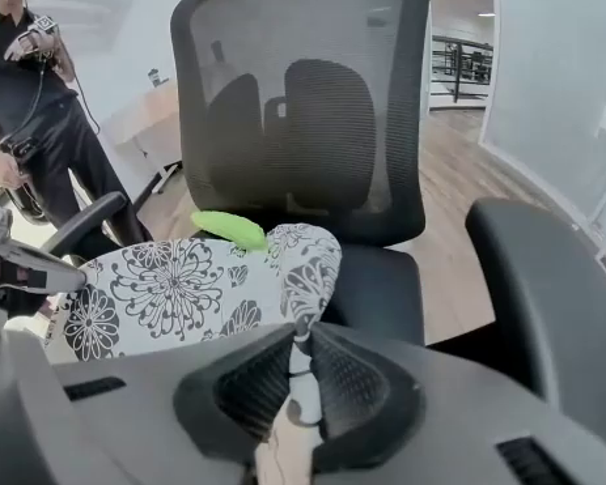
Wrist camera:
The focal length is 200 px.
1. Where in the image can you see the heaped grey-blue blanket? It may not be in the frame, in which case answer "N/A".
N/A
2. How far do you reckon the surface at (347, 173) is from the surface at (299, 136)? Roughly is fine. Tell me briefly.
Straight line: 95 millimetres.
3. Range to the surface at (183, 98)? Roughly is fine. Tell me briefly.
312 millimetres.
